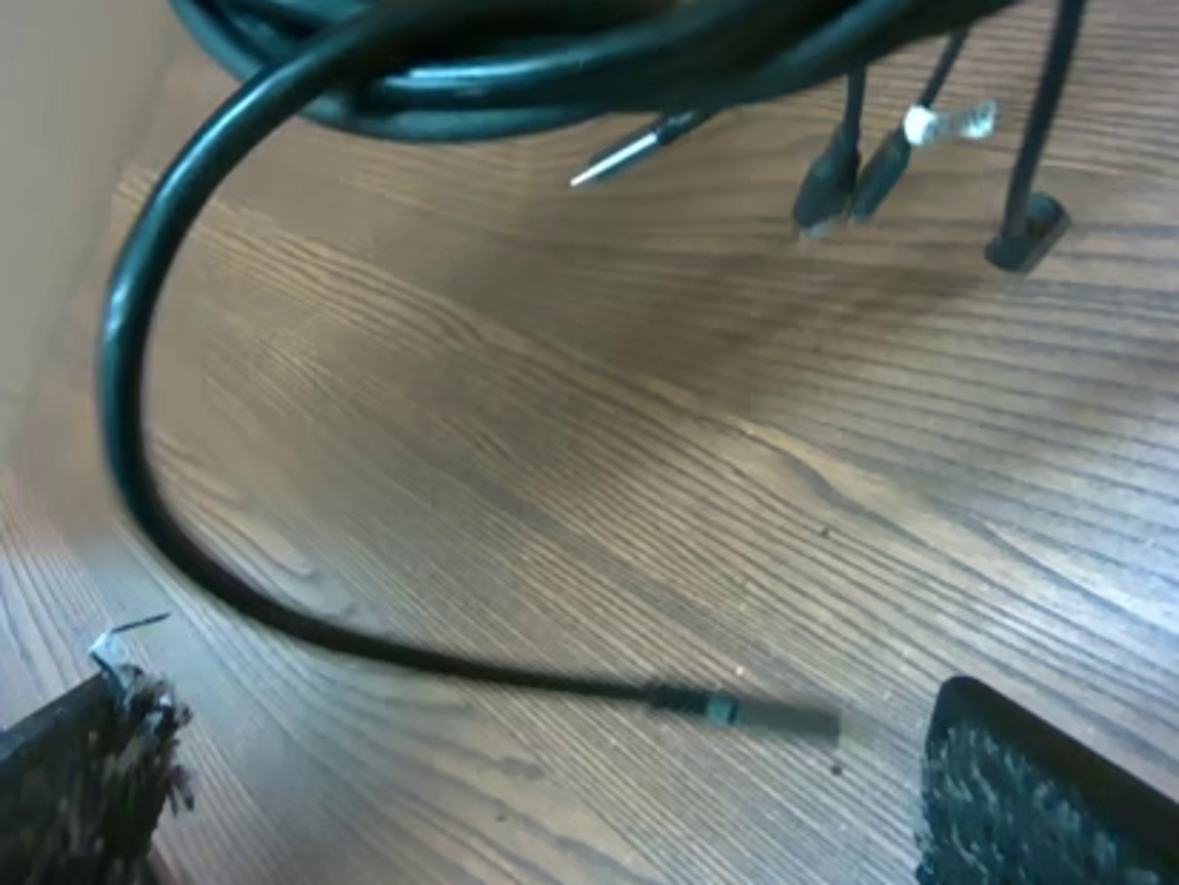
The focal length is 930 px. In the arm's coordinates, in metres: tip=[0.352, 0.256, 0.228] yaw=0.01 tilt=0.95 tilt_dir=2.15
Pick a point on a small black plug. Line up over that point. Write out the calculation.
Small black plug: at (826, 195)
Going straight down, the gripper lands at: (1040, 705)
Offset right in the picture ≈ -0.050 m
Offset up in the picture ≈ 0.190 m
Picture right, in the arm's axes = (cos(yaw), sin(yaw)) = (cos(0.01), sin(0.01)) = (1.000, 0.010)
Picture up, in the arm's axes = (-sin(yaw), cos(yaw)) = (-0.010, 1.000)
Move = offset right × picture right + offset up × picture up = -0.050 × (1.000, 0.010) + 0.190 × (-0.010, 1.000) = (-0.052, 0.190) m
Goal = tip + move = (0.352, 0.256) + (-0.052, 0.190) = (0.300, 0.446) m
Length of the move = √((-0.052)² + 0.190²) = 0.197 m
Lined up already (within 0.02 m)? 0.197 ≥ 0.02, so no
